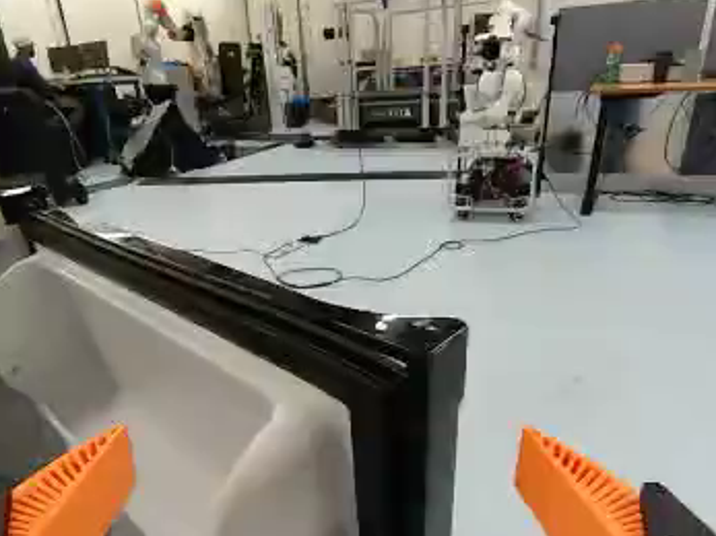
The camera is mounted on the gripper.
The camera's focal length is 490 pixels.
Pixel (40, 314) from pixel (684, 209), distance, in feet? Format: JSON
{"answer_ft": 12.0}
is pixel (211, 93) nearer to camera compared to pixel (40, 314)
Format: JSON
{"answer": false}
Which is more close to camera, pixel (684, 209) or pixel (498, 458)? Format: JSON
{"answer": "pixel (498, 458)"}
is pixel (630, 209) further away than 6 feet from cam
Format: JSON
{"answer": true}
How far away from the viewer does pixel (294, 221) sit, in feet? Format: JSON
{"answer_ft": 11.4}
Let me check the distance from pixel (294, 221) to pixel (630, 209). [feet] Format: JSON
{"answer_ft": 7.2}
